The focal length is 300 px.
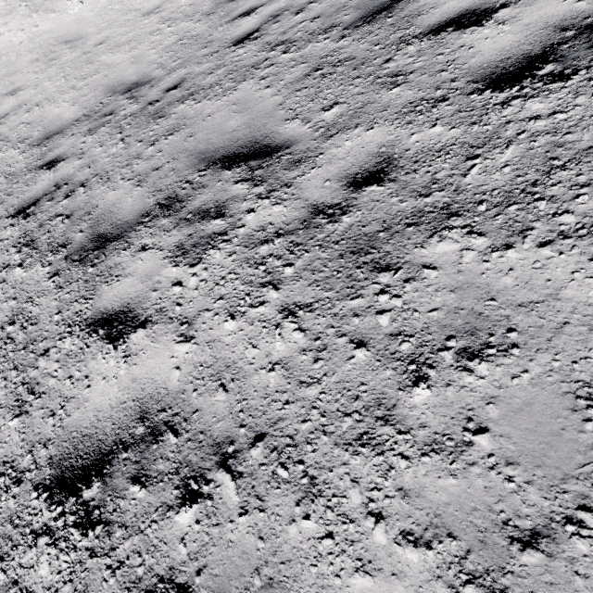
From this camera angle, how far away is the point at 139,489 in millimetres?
1670

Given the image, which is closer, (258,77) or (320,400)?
(320,400)

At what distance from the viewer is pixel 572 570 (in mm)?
971

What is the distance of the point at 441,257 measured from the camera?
1705 millimetres

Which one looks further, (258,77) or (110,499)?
(258,77)

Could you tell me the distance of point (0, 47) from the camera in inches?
331

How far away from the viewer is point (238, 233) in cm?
242

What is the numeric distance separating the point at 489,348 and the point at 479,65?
7.95 feet

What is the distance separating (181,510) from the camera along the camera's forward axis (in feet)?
5.02

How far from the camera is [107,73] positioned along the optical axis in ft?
19.2

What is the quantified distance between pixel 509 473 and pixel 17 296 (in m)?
4.30

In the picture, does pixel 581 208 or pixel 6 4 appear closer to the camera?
pixel 581 208

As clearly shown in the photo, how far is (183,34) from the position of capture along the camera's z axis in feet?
18.7

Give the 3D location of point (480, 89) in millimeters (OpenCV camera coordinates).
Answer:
(1408, -1585, 2270)

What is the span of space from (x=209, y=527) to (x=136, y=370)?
1139 mm

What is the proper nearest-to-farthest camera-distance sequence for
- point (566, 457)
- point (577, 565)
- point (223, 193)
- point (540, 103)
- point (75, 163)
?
point (577, 565) → point (566, 457) → point (540, 103) → point (223, 193) → point (75, 163)

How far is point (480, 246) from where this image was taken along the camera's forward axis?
1651 mm

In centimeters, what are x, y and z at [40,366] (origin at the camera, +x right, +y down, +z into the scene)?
(-213, 58, 246)

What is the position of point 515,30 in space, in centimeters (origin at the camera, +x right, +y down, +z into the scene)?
(181, -220, 245)

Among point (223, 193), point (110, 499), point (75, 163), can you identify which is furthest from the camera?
point (75, 163)

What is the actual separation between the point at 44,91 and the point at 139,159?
503cm

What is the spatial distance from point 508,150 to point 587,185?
0.51m

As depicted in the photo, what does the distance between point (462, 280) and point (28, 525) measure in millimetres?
2936
